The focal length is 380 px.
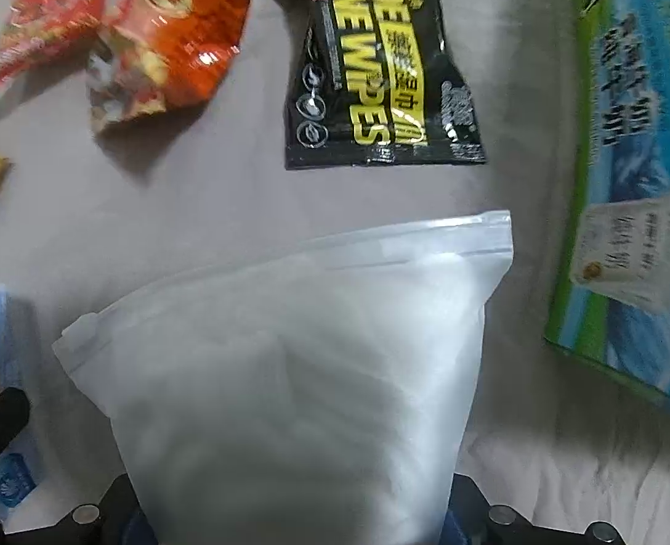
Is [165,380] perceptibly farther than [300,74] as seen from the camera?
No

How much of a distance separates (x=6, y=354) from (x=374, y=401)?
0.697ft

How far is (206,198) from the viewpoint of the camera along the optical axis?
0.185m

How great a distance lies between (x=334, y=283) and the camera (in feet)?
0.266

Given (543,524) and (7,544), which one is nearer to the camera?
(7,544)

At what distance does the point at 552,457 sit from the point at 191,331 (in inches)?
8.59

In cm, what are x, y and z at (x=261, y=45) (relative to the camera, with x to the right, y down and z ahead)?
(-3.8, -13.3, 19.0)

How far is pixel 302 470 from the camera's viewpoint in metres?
0.080

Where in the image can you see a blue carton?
[665, 166]

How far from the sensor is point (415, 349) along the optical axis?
0.266 ft

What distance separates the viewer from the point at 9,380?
15.2 centimetres

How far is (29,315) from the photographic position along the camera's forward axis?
6.93 inches

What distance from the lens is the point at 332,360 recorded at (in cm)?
8.0

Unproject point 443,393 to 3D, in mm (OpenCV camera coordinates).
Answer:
(25, 27, 83)

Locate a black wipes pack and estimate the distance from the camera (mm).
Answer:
(382,63), 178 mm

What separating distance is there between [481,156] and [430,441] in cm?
16.0

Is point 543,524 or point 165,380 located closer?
point 165,380

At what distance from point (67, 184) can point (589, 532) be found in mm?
277

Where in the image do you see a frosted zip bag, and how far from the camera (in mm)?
(295, 402), 80 mm

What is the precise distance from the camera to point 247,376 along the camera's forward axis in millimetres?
79
